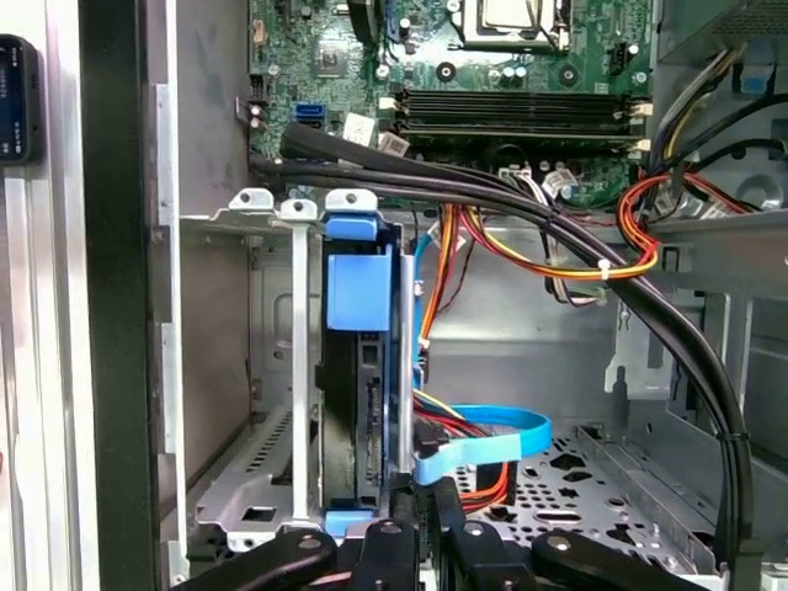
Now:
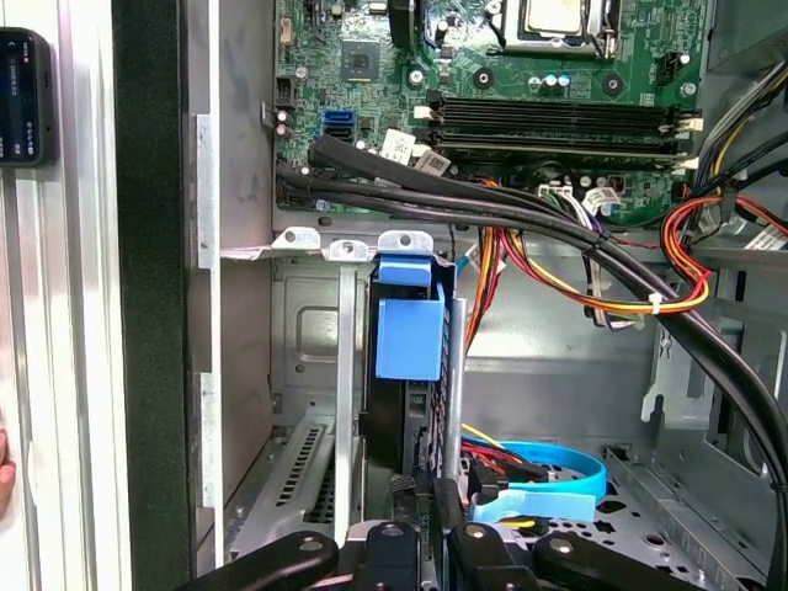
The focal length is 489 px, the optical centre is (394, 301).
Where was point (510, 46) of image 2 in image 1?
[469, 41]
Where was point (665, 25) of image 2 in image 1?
[615, 19]
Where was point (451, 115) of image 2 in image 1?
[416, 106]
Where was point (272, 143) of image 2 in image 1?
[248, 137]
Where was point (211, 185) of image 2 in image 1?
[169, 148]
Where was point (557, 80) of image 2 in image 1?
[514, 72]
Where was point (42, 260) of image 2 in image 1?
[29, 255]
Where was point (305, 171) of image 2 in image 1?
[278, 162]
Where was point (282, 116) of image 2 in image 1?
[256, 110]
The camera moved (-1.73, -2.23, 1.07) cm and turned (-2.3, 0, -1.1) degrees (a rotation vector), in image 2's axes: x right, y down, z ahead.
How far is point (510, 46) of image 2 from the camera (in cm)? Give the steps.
Match in image 1: (469, 41)
Lens distortion: small
With the camera's turn undone = (469, 41) rotated by (2.3, 0, 1.1) degrees = (476, 17)
Parallax in x = 476 - 510 = -34 px
Pixels from centre = 476 - 394 = 82 px
Depth = (focal length · move right - pixels from centre · move ahead) / parallax = (489 · (-1.73) - 82 · 1.07) / (-34) = (-845.97 - 87.74) / (-34) = -933.71 / (-34) = 27.5 cm
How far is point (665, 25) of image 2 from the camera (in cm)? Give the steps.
Match in image 1: (615, 19)
Lens distortion: small
With the camera's turn undone = (615, 19) rotated by (2.3, 0, 1.1) degrees = (626, -3)
Parallax in x = 626 - 665 = -39 px
Pixels from centre = 626 - 394 = 232 px
Depth = (focal length · move right - pixels from centre · move ahead) / parallax = (489 · (-1.73) - 232 · 1.07) / (-39) = (-845.97 - 248.24) / (-39) = -1094.21 / (-39) = 28.1 cm
